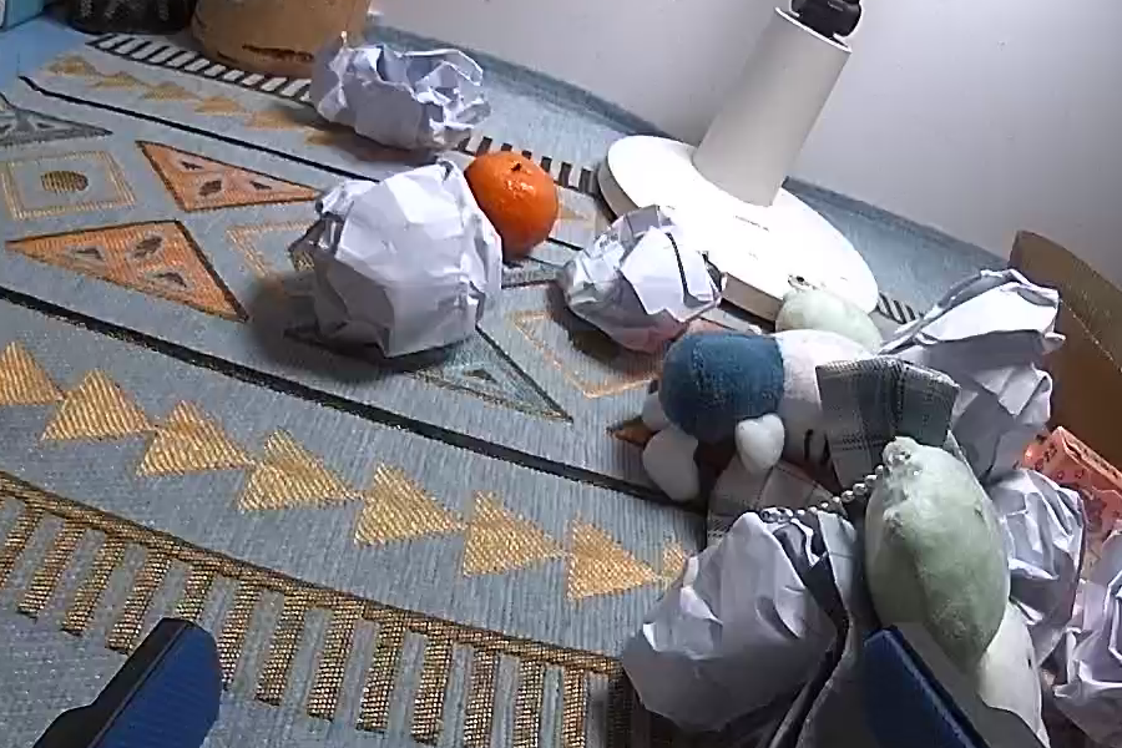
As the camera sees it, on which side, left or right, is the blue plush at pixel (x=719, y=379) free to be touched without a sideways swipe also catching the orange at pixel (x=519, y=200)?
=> right
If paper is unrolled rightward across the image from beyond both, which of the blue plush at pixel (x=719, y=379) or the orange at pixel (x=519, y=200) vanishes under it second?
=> the blue plush
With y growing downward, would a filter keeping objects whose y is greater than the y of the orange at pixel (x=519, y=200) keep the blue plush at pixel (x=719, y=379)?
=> yes
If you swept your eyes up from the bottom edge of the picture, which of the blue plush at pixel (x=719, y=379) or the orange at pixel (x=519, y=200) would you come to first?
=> the blue plush
